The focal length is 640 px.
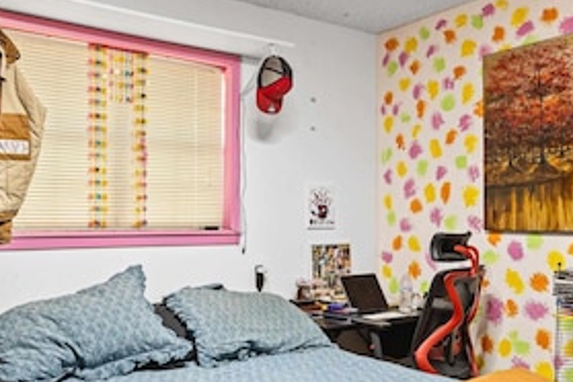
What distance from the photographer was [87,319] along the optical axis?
101 inches

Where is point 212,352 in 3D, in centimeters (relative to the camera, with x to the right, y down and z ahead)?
(-32, 69, 271)

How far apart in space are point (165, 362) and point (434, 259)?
1734mm

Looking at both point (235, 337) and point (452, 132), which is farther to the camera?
point (452, 132)

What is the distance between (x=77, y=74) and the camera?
3.14 m

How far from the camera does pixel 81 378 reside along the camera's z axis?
7.92 feet

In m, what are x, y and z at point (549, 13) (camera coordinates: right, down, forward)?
(1.33, -0.89, 3.28)

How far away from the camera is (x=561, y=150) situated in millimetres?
3208

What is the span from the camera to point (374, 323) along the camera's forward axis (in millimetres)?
3428

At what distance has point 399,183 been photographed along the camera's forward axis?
13.4ft

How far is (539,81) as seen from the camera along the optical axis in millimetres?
3298

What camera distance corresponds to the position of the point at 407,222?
13.2ft

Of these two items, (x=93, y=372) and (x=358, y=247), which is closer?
(x=93, y=372)

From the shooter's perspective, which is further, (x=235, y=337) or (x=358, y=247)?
(x=358, y=247)

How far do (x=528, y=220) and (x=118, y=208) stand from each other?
6.95 ft

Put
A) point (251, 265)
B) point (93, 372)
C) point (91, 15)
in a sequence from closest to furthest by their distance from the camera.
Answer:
point (93, 372) < point (91, 15) < point (251, 265)

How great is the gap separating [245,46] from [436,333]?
180cm

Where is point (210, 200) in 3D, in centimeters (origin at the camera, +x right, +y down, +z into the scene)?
(-42, 6, 356)

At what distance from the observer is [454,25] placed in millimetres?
3768

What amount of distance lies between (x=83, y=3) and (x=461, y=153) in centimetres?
218

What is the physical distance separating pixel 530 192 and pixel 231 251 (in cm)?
163

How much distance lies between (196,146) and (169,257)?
63 centimetres

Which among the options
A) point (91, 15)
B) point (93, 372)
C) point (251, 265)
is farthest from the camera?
point (251, 265)
